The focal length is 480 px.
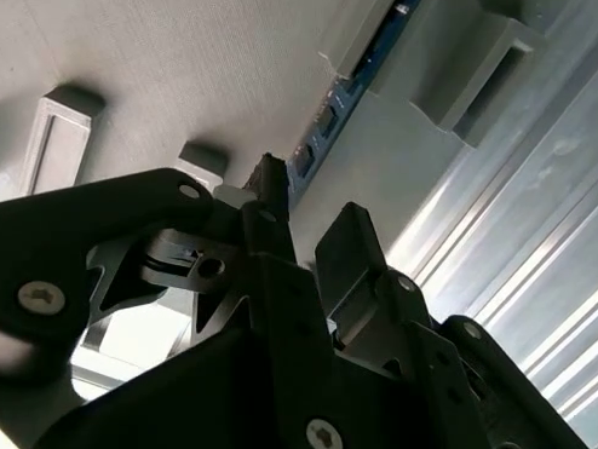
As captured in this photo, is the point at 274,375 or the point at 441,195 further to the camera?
the point at 441,195

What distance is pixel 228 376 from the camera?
7.5 centimetres

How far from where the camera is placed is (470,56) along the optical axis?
14.8 cm

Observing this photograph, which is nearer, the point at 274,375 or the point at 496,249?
the point at 274,375

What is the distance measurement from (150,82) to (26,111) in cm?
4.7

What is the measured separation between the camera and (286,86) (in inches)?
6.43

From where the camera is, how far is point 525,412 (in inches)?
4.05

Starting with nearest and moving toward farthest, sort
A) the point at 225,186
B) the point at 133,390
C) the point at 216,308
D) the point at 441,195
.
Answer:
the point at 133,390
the point at 216,308
the point at 225,186
the point at 441,195

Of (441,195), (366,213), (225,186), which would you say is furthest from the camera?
(441,195)

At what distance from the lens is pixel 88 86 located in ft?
0.525

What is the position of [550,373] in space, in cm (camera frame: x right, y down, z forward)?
(12.6, 7.5, 24.5)

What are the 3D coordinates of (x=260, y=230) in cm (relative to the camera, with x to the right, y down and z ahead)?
(-0.9, 0.1, 11.3)

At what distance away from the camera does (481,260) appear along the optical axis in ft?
0.686

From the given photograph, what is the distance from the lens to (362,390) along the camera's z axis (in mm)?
86

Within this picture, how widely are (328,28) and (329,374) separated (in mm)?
117

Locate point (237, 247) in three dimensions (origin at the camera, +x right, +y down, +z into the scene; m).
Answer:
(-0.014, 0.005, 0.111)

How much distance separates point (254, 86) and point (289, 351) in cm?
10.9

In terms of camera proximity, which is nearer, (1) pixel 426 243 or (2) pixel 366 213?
(2) pixel 366 213

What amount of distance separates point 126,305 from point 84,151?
82 millimetres

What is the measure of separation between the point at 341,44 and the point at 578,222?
0.127 metres

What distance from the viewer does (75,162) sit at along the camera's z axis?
0.164 metres

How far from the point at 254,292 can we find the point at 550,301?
179 mm

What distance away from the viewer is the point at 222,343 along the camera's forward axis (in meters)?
0.081
